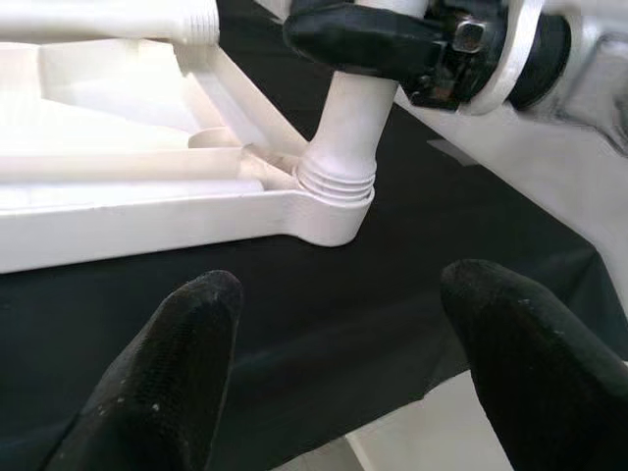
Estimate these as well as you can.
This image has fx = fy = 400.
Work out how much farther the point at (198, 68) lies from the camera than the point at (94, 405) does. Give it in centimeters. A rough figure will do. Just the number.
37
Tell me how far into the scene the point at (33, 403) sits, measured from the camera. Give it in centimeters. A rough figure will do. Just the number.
16
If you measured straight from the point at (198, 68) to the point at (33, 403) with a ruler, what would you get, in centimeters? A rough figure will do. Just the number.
37
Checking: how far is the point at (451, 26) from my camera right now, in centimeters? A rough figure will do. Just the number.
18
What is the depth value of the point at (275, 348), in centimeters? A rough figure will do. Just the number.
21
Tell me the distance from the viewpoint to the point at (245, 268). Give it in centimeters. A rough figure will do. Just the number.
24
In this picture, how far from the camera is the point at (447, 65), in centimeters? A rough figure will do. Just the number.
19
